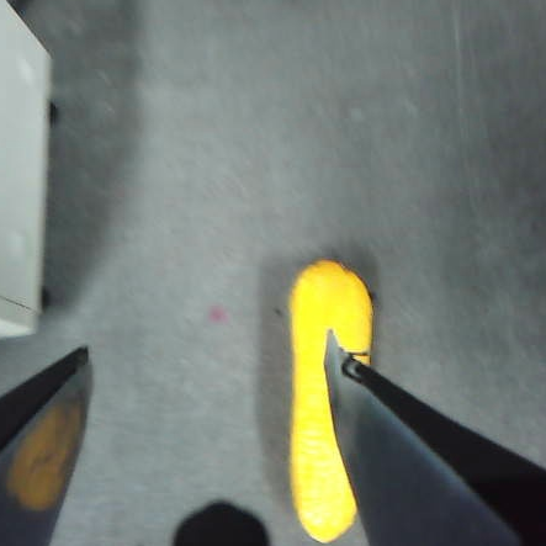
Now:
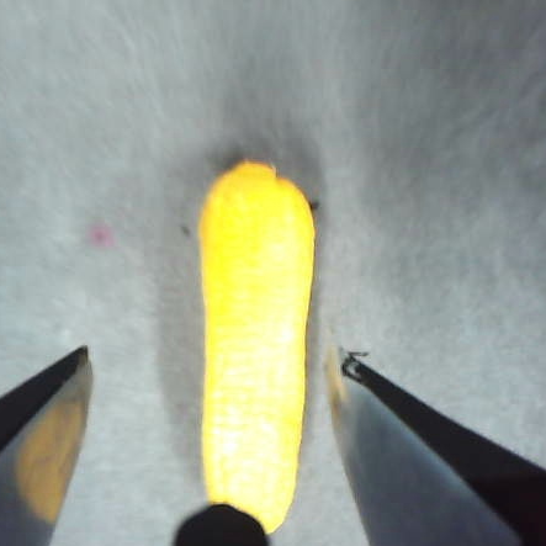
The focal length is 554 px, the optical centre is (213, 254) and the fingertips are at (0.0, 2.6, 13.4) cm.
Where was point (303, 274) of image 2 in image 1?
[362, 331]
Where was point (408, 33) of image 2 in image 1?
[433, 184]
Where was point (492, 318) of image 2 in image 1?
[508, 379]
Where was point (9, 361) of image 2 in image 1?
[145, 403]
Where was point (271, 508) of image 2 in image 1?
[337, 518]
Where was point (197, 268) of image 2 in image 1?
[286, 335]
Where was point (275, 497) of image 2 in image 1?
[340, 508]
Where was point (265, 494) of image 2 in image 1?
[332, 506]
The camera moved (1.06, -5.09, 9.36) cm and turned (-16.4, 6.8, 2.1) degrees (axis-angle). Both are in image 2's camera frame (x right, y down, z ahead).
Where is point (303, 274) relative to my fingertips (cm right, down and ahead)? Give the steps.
Same point in image 1: (362, 331)
Lens distortion: small
Corrected for the turn = (362, 331) rotated by (16.4, -6.8, -2.1) degrees = (293, 167)
Shift in y = 167 − 274 = -107 px
Pixels from centre = 167 − 254 = -87 px
Depth = (focal length × move down − pixels from centre × move ahead) ÷ shift = (554 × (-5.09) − (-87) × 9.36) ÷ (-107) = (-2819.86 − (-814.32)) ÷ (-107) = -2005.54 ÷ (-107) = 18.7 cm
Right of the camera = (x − centre x) × depth ÷ focal length = (303 − 213) × 18.7 ÷ 554 = 3.0 cm
Down from the camera = (y − centre y) × depth ÷ focal length = (274 − 254) × 18.7 ÷ 554 = 0.7 cm
From the fingertips = (right, down, depth) − fingertips = (3.0, 0.7, 18.7) − (0.0, 2.6, 13.4) = (3.0, -1.9, 5.3) cm
Would closing now pinch that exact spot? no
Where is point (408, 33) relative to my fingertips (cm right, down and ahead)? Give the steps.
Same point in image 1: (433, 184)
Lens distortion: small
Corrected for the turn = (433, 184) rotated by (16.4, -6.8, -2.1) degrees = (368, 11)
Shift in x = 368 − 408 = -40 px
Pixels from centre = 368 − 213 = 155 px
Depth = (focal length × move right − pixels from centre × move ahead) ÷ shift = (554 × 1.06 − 155 × 9.36) ÷ (-40) = (587.24 − 1450.8) ÷ (-40) = -863.56 ÷ (-40) = 21.6 cm
Right of the camera ≈ 7.5 cm
Down from the camera ≈ -8.5 cm
From the fingertips = (right, down, depth) − fingertips = (7.5, -8.5, 21.6) − (0.0, 2.6, 13.4) = (7.5, -11.1, 8.2) cm
Would closing now pinch that exact spot? no
